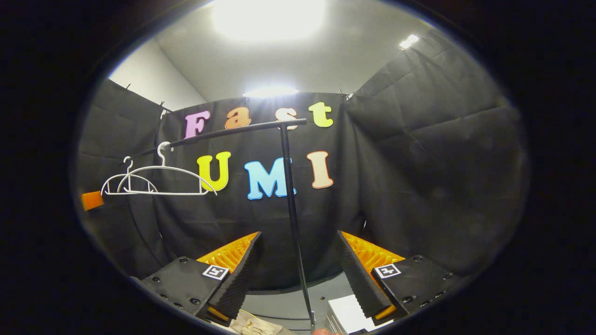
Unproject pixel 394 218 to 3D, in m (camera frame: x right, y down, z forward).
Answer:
(0.532, 0.302, 0.670)

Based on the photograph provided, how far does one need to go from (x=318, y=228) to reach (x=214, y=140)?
1104mm

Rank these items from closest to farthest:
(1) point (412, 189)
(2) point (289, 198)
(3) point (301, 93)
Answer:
(2) point (289, 198)
(1) point (412, 189)
(3) point (301, 93)

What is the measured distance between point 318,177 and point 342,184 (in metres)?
0.208

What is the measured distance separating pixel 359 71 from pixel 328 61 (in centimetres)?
65.3

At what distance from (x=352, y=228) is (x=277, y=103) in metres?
1.328

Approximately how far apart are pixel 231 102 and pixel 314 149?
0.873 m

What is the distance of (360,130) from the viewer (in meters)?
1.074

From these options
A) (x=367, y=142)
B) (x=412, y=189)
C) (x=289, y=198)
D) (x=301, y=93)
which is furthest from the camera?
(x=301, y=93)

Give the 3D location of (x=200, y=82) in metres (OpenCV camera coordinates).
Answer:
(-1.827, -1.868, 1.797)

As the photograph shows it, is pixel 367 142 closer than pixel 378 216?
No

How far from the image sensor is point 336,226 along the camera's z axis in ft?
3.559

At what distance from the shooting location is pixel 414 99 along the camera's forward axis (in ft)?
1.667

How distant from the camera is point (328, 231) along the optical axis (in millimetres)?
1042

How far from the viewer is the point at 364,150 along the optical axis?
1.019 metres

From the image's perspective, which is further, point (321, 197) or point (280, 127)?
point (321, 197)

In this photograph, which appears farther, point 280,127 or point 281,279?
point 281,279

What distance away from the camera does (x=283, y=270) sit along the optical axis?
904 mm

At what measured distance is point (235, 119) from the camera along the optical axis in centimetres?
105.8

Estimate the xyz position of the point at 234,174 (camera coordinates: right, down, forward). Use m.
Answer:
(-0.455, 0.030, 0.970)

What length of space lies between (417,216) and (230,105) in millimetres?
1586

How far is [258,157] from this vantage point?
3.367ft

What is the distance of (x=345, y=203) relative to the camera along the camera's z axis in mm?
1085
